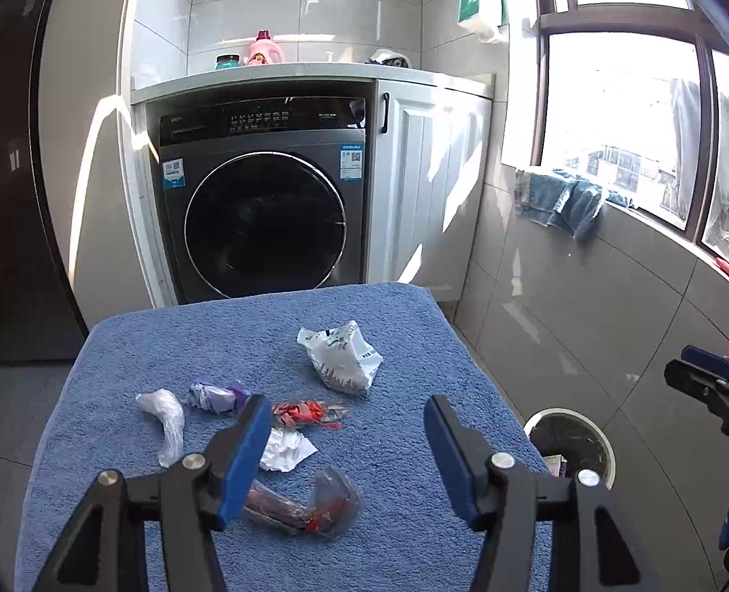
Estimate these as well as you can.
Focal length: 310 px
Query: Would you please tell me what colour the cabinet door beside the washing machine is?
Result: White.
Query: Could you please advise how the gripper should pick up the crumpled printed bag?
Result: Pinch it gently from above.
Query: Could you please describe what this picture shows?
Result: Robot grippers reach over a table covered in blue towelling with several crumpled wrappers and scraps on it, in a tiled laundry area with a front-loading washing machine, a window and a waste bin.
Query: Checking: how far is pixel <504, 475> from my camera right now? A rough figure will do.
Result: 65 millimetres.
